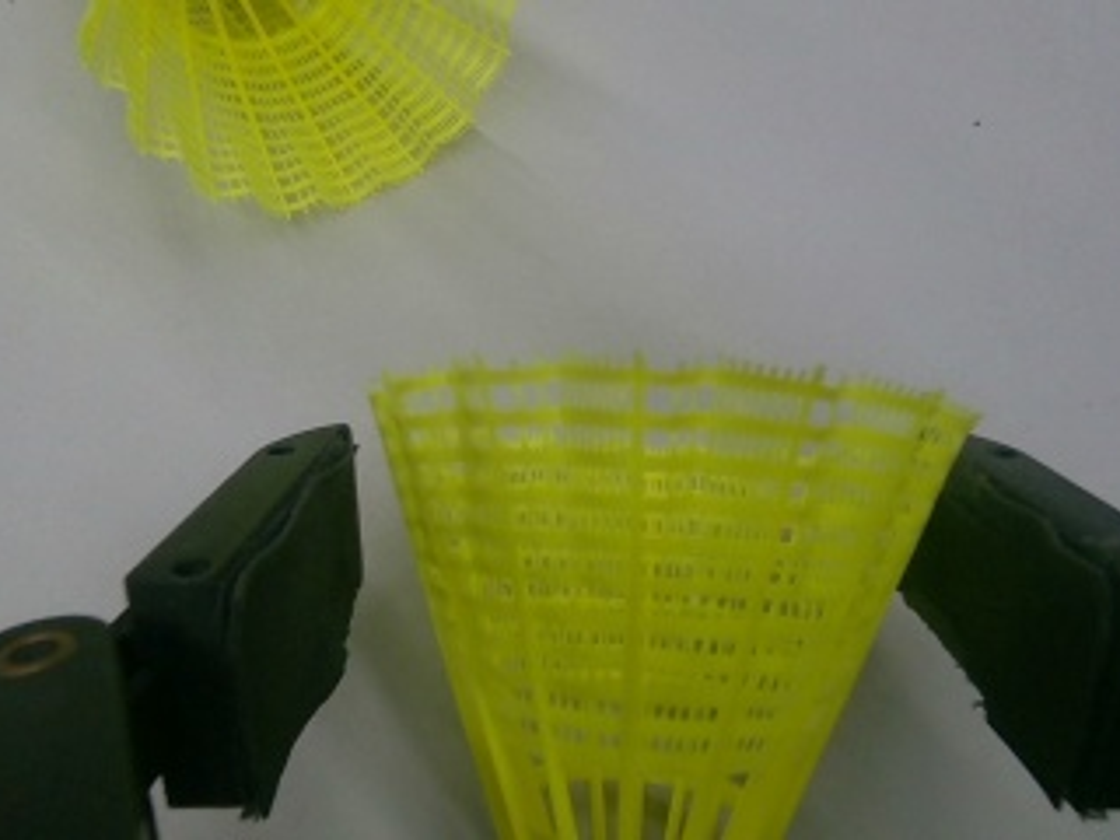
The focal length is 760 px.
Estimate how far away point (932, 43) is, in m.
0.16
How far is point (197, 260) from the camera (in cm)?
12.6
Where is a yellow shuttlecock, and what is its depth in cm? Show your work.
Pixel: (302, 96)
Edge pixels: (127, 108), (474, 108)
Size in pixels = 474 − 127 = 347 px
Real size ≈ 5.7 cm
Distance from the camera = focal length × real size / size in pixels = 760 × 5.7 / 347 = 12.5 cm
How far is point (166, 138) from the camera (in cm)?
12.3
